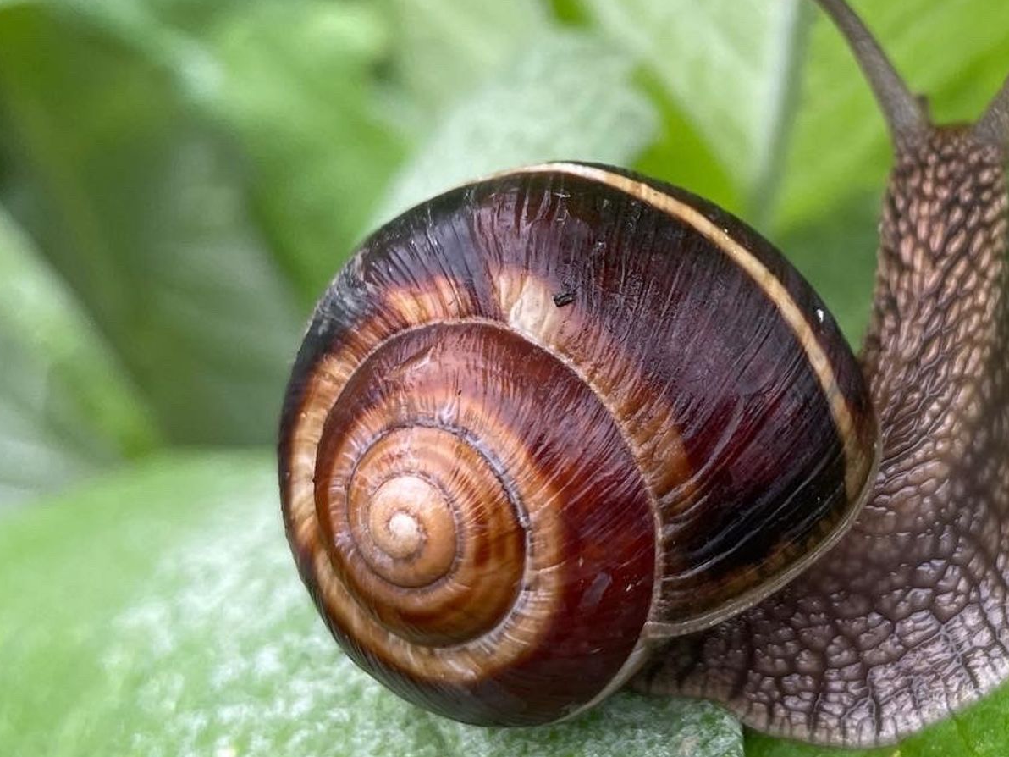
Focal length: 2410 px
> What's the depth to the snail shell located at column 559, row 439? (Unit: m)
0.14 m
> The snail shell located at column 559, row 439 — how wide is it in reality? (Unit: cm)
3 cm
